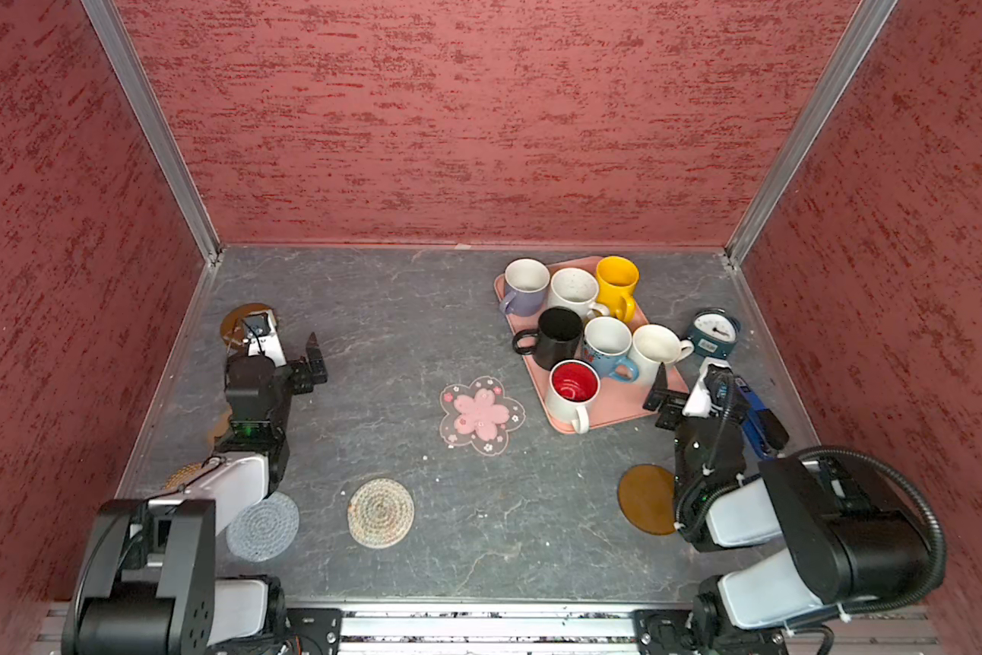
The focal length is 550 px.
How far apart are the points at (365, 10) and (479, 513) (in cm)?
81.1
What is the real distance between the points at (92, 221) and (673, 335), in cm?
97.9
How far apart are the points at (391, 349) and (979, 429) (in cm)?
87.5
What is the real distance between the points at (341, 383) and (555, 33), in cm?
70.7
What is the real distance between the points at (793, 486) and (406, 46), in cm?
80.8
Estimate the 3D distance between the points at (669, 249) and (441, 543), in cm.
82.1
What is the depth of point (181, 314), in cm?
118.8
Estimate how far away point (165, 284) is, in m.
1.10
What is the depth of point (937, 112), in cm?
76.0
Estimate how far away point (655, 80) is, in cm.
95.2
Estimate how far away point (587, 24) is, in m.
0.88
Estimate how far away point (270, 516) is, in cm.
86.4
